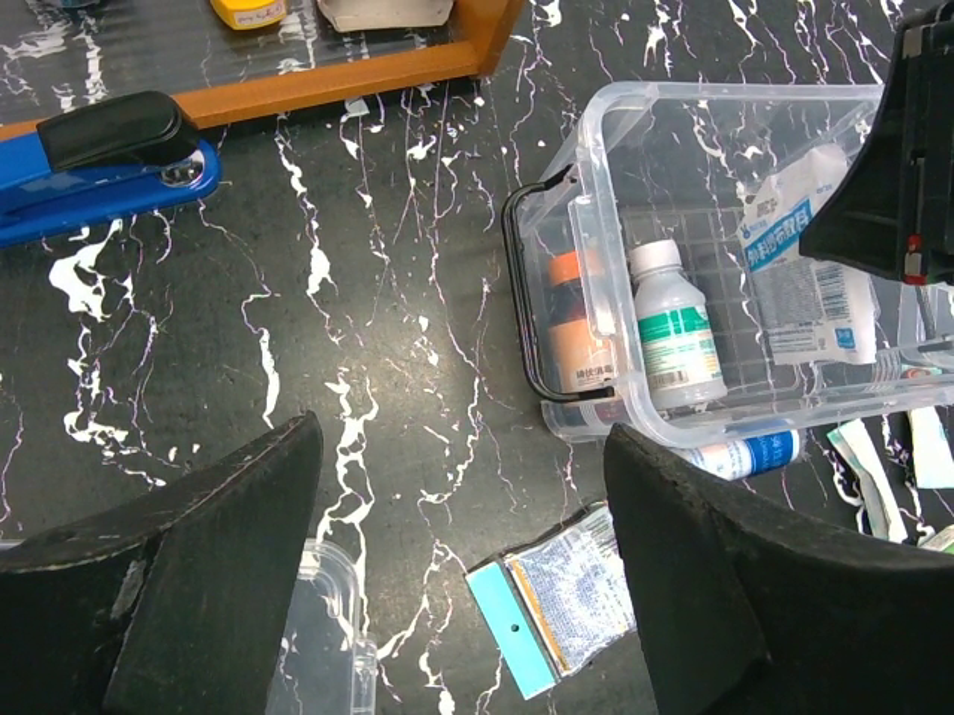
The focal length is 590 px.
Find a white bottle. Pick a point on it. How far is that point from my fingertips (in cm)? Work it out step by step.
Where the fingertips would meet: at (458, 436), depth: about 14.9 cm
White bottle: at (680, 361), depth: about 34.0 cm
Ahead = object depth - fingertip depth = 34.0 - 14.9 = 19.1 cm
Right of the fingertips: about 12.7 cm
Down from the fingertips: about -1.9 cm
Total distance = sqrt(ahead^2 + right^2 + down^2) = sqrt(19.1^2 + 12.7^2 + (-1.9)^2) = 23.0 cm
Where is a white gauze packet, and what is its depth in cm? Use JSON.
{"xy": [816, 304], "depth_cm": 31.6}
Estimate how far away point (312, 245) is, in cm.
34.1
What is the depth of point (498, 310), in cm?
36.0
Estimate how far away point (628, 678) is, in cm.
34.5
